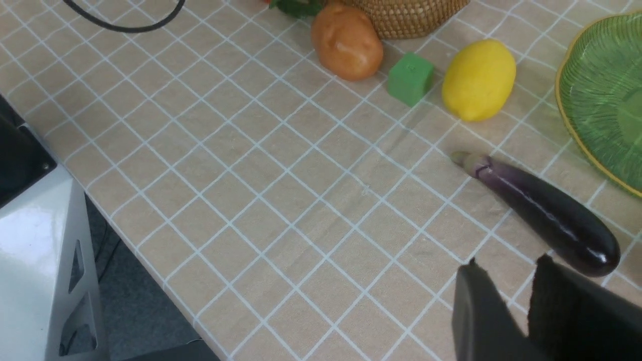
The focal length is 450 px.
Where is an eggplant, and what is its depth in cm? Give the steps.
Position in the image: (572, 229)
Endpoints: (524, 221), (555, 187)
Span in pixels = sqrt((555 - 524)^2 + (221 - 187)^2) = 46 px
True span: about 3.9 cm
Distance from the camera = focal length * true span / span in pixels = 450 * 3.9 / 46 = 38.2 cm
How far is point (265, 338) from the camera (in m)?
0.393
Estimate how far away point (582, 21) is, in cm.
53.1
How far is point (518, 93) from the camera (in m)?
0.491
